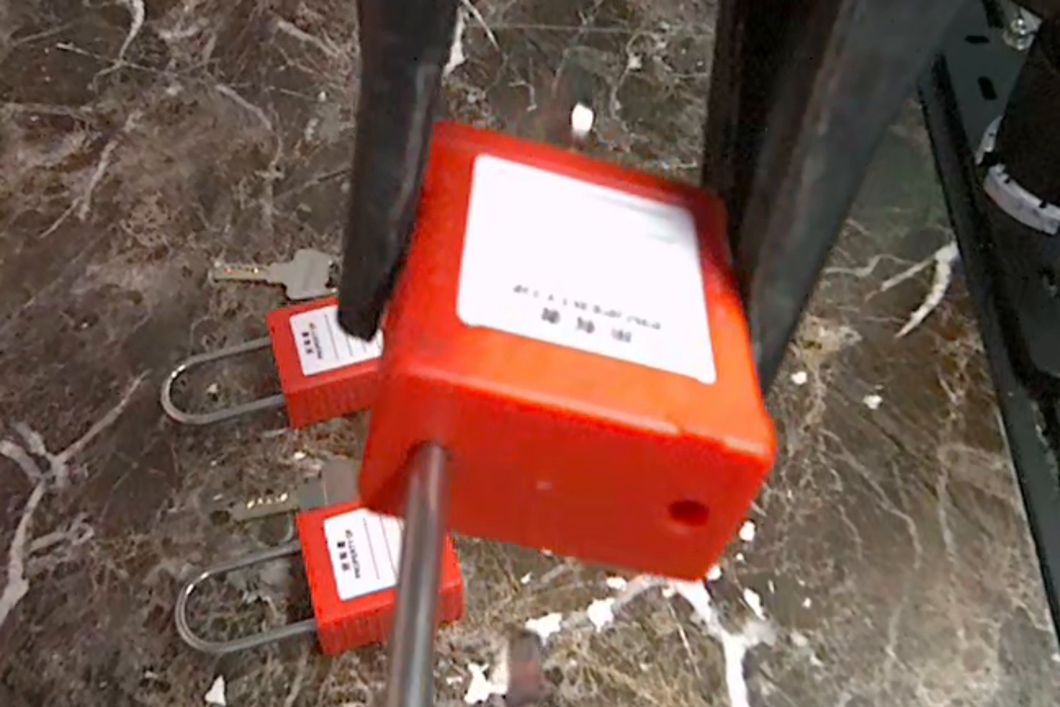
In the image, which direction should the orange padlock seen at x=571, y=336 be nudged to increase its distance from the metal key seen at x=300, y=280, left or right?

right

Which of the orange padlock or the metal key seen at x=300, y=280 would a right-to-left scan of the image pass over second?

the metal key

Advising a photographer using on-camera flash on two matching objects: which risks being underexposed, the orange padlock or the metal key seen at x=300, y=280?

the metal key

